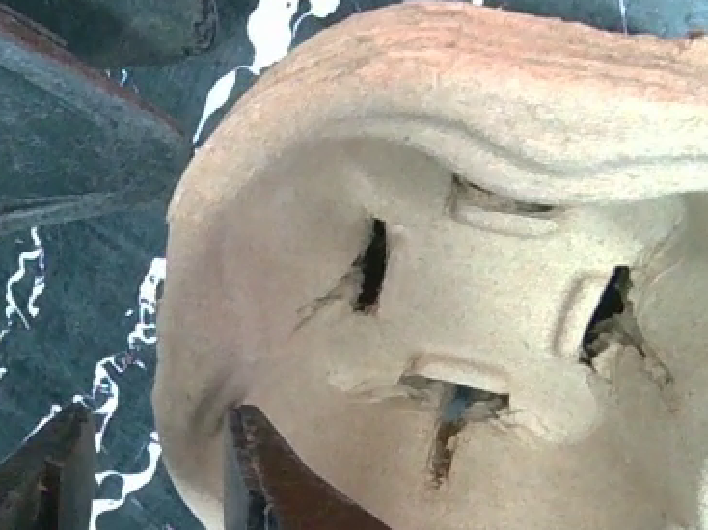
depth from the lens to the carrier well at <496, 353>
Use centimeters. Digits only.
16.8
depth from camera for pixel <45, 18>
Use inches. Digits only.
5.9
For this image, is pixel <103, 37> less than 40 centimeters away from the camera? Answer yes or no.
yes
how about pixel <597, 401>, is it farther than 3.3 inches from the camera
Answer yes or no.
yes
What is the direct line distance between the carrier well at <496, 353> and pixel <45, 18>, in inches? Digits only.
4.2
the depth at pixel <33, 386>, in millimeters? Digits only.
248
